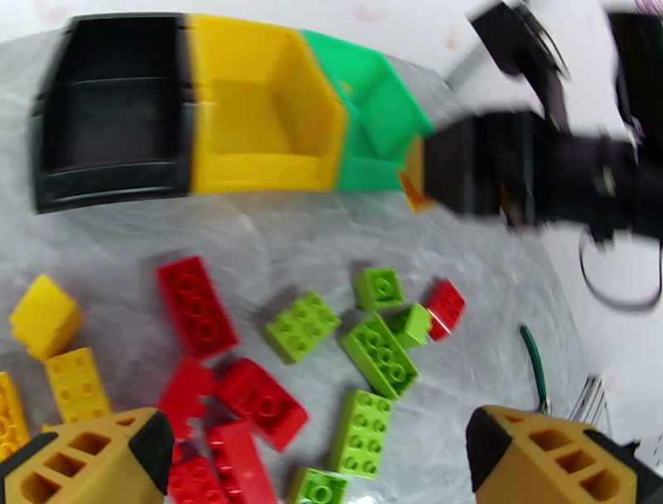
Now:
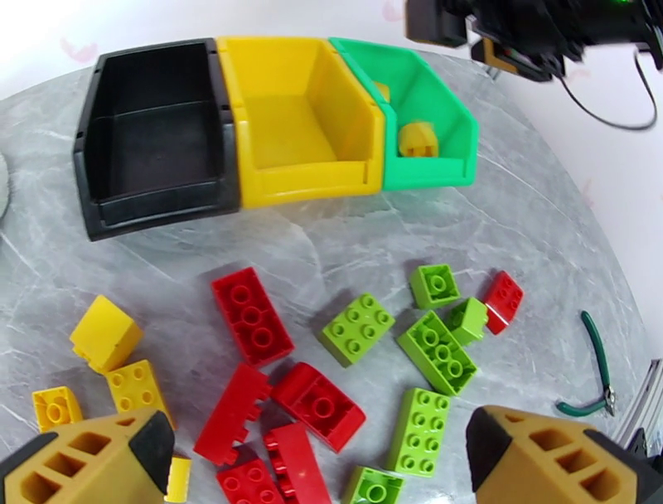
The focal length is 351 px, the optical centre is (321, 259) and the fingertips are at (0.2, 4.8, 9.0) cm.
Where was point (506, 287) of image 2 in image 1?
[450, 295]
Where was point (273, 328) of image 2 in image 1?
[218, 321]
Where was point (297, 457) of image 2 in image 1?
[244, 457]
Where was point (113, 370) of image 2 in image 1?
[53, 356]
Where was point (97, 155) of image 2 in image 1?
[53, 121]
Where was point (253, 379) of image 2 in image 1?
[197, 373]
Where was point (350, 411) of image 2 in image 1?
[293, 411]
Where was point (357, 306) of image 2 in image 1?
[303, 304]
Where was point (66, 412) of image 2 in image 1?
[5, 401]
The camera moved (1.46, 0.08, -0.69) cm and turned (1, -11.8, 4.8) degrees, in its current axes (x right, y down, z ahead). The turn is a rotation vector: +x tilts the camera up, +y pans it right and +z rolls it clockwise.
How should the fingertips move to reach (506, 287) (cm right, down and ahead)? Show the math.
Match in image 1: (450, 295)
Lens distortion: too large to triangulate
Depth ≈ 29.5 cm
Right of the camera ≈ 17.6 cm
Down from the camera ≈ 2.6 cm
Offset = (right, down, depth) - fingertips = (17.6, 2.6, 29.5) - (0.2, 4.8, 9.0) = (17.4, -2.2, 20.5) cm
Between the fingers? no
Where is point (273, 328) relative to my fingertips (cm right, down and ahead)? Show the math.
Match in image 1: (218, 321)
Lens distortion: small, but there's too little parallax to triangulate reliably
Depth ≈ 22.7 cm
Right of the camera = (x - centre x) * depth / focal length = (273 - 321) * 22.7 / 351 = -3.1 cm
Down from the camera = (y - centre y) * depth / focal length = (328 - 259) * 22.7 / 351 = 4.5 cm
Offset = (right, down, depth) - fingertips = (-3.1, 4.5, 22.7) - (0.2, 4.8, 9.0) = (-3.3, -0.3, 13.7) cm
Between the fingers? no
